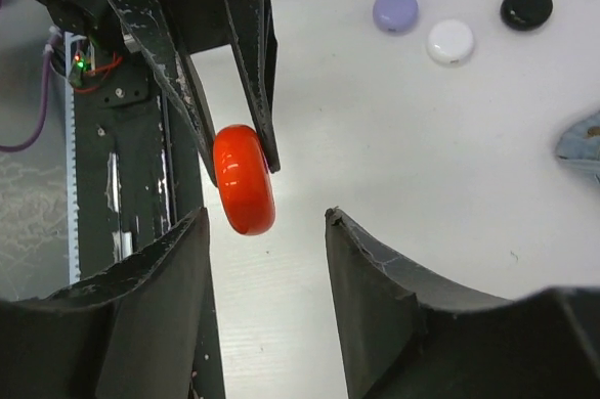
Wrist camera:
Q: Lateral offset, tool tip to the glossy orange-red round plastic disc? Report lengths in inches. Digits only. Count right as positive.
A: -0.5
